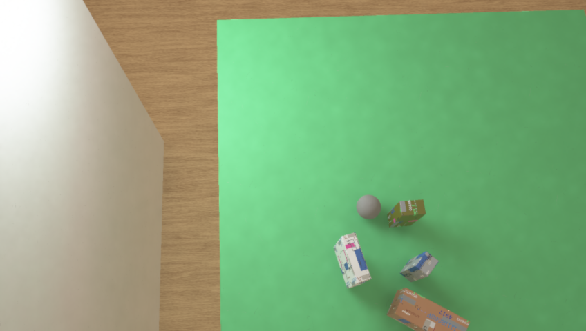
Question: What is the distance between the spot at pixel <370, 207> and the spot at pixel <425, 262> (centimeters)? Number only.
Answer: 13.4

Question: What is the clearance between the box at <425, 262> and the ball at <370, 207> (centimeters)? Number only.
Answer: 9.2

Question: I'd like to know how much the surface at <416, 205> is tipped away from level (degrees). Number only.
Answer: 0

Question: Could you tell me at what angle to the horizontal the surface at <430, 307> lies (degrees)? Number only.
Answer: 0

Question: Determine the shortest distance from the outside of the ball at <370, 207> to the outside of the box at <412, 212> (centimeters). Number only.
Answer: 1.6

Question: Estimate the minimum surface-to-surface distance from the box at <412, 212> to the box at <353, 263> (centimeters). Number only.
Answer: 8.3

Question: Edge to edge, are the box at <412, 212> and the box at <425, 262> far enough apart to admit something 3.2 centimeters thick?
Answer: yep

